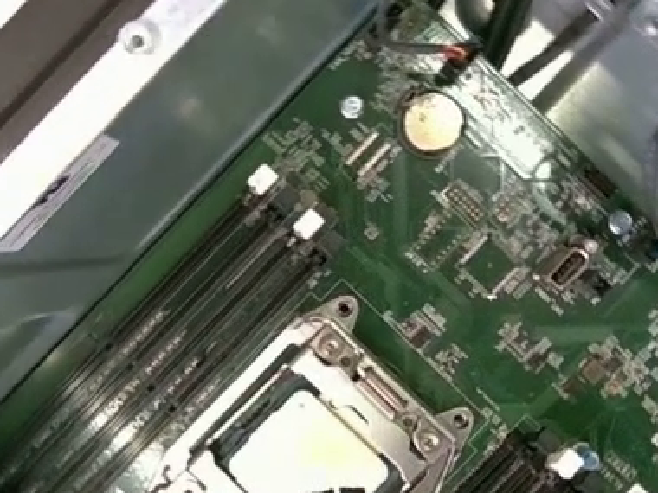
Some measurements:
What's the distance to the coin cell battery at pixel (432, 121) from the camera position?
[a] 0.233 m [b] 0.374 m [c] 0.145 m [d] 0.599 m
[a]

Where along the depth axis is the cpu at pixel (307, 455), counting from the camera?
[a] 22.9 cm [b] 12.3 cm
[a]

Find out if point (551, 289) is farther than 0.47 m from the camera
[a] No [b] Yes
[a]

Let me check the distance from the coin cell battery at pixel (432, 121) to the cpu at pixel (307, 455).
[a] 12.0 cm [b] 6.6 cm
[a]

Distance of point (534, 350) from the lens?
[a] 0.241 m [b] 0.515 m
[a]

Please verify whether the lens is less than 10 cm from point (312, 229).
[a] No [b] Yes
[a]

